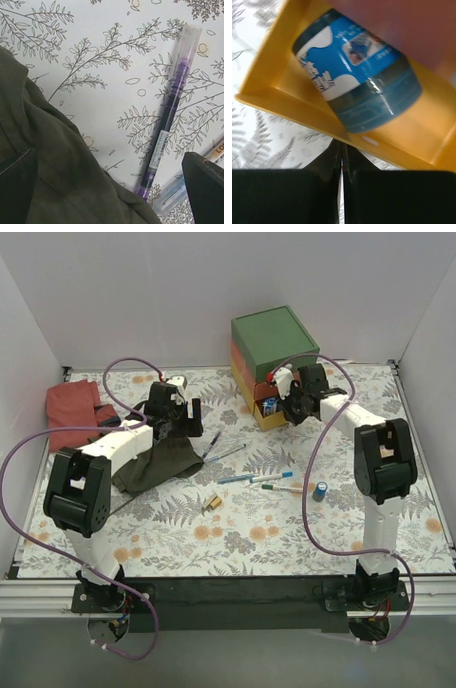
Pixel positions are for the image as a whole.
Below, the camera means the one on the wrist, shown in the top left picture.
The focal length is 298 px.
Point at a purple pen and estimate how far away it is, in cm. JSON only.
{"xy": [167, 116], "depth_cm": 22.6}
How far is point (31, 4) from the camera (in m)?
0.205
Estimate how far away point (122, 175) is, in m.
0.230
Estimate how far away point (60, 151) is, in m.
0.179
